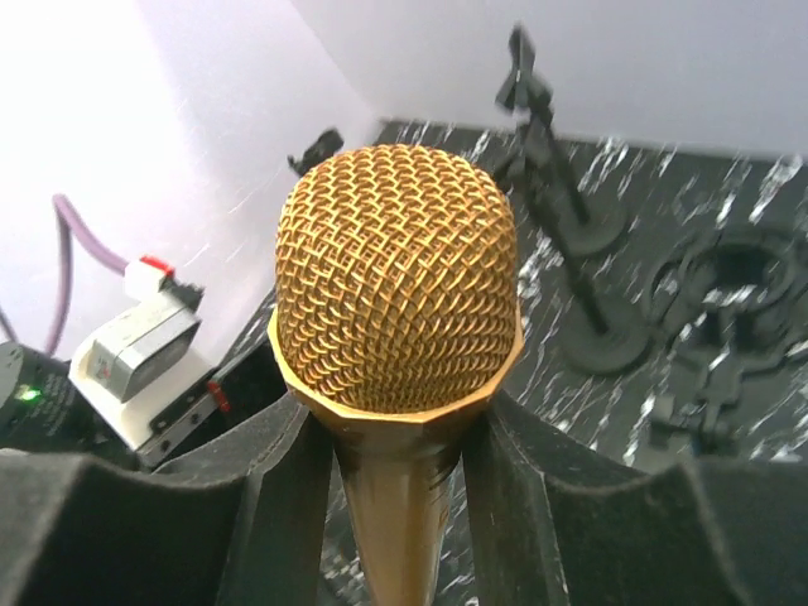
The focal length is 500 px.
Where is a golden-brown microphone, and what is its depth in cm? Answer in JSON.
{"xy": [397, 327], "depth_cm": 8.4}
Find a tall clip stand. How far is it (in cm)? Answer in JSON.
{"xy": [594, 227], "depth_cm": 66.3}
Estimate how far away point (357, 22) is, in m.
0.847
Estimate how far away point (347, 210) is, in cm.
8.7
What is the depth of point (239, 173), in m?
0.931
